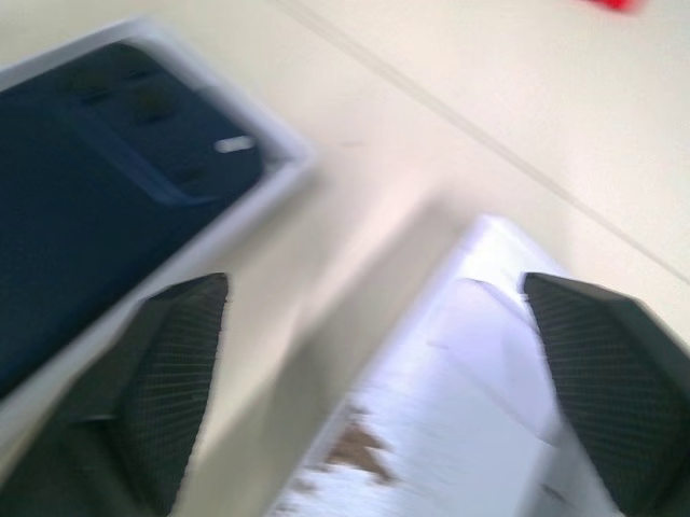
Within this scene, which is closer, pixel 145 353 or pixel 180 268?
pixel 145 353

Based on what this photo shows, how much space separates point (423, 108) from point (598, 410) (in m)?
0.194

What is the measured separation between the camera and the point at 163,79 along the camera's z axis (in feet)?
0.544

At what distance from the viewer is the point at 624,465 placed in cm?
6.7

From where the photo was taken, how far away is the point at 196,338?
0.080 meters

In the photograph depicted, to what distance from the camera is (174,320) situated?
0.071 m

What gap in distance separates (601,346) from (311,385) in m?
0.093

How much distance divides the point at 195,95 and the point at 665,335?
16.6cm

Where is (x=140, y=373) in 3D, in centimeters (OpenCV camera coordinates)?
(-2.8, 1.6, 6.0)

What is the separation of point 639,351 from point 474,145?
186mm

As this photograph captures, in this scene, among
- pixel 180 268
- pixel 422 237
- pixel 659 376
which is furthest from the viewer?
pixel 422 237

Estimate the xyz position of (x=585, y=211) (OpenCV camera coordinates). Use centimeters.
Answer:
(13.5, -2.5, 23.1)

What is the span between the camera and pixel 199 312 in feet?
0.270

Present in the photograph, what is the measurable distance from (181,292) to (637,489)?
3.23 inches

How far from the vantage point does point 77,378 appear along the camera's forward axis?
0.198 ft

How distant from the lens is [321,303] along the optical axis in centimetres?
16.0

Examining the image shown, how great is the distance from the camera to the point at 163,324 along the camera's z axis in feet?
0.224

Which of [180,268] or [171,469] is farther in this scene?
[180,268]

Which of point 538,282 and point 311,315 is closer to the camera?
point 538,282

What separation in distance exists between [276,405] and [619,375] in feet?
0.323

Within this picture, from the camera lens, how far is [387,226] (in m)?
0.187

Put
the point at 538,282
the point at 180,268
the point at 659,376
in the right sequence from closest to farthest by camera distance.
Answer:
the point at 659,376 < the point at 538,282 < the point at 180,268

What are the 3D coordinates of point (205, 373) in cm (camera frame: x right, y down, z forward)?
(-2.7, 2.3, 8.4)
